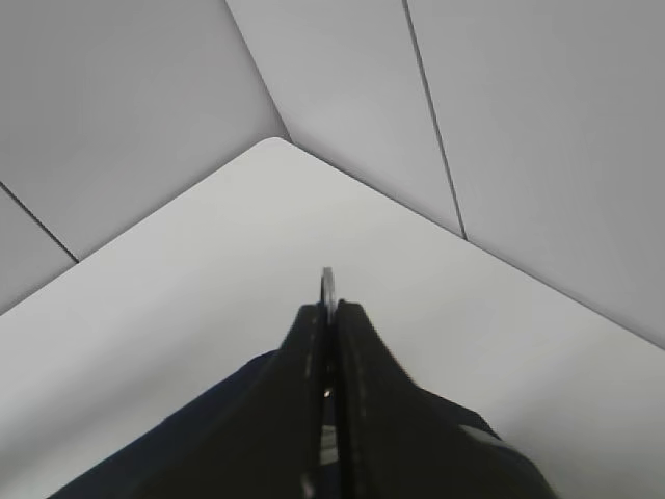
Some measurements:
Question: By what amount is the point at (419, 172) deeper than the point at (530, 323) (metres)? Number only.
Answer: 0.090

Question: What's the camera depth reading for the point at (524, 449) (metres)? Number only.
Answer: 0.323

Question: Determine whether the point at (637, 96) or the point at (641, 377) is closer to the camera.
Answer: point at (637, 96)

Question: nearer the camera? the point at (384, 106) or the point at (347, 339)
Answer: point at (347, 339)

